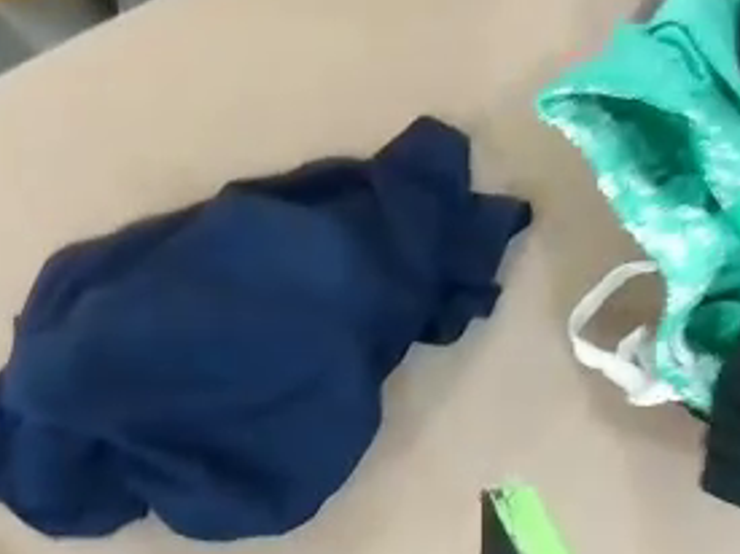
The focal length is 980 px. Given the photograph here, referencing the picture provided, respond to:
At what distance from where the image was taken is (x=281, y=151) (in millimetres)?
546

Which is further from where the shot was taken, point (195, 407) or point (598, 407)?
point (598, 407)

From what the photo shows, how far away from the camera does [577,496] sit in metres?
0.546

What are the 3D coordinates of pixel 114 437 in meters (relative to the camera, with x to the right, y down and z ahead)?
(-0.118, 0.076, 0.440)

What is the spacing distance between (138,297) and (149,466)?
82mm

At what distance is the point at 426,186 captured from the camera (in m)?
0.514

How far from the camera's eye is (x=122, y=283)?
470 millimetres

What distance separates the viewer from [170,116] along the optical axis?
54.5 centimetres

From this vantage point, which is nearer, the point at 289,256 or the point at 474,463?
the point at 289,256

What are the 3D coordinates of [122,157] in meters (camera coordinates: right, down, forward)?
(-0.142, -0.069, 0.544)

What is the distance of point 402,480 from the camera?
0.544 m

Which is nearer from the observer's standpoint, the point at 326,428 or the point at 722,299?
the point at 722,299

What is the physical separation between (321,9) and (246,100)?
70 mm

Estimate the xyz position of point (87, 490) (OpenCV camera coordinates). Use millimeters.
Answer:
(-151, 117, 502)

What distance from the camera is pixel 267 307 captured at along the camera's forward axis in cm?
45.0

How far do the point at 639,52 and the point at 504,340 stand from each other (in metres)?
0.207

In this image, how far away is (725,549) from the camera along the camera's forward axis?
548mm

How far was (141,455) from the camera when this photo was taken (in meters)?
0.447

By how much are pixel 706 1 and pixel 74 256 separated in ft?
1.153

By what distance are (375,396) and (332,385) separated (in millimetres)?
30

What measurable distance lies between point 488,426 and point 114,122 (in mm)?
277

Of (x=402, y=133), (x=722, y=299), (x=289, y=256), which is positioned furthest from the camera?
(x=402, y=133)

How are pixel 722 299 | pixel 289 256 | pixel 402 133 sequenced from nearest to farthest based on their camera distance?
1. pixel 722 299
2. pixel 289 256
3. pixel 402 133
